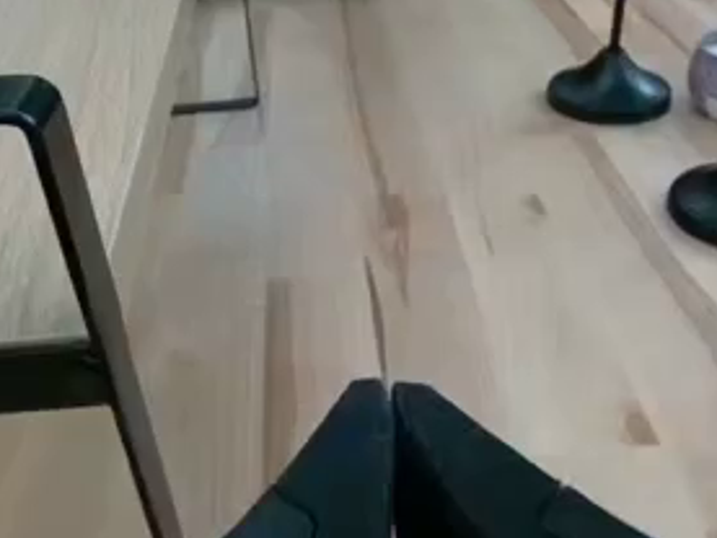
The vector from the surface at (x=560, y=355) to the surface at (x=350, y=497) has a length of 26.0 centimetres.
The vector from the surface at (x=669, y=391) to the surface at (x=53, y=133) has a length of 26.4 centimetres.
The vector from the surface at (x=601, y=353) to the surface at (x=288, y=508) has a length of 26.9 centimetres.
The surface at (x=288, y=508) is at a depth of 7.0 centimetres.
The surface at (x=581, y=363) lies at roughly 31.6 centimetres from the camera.
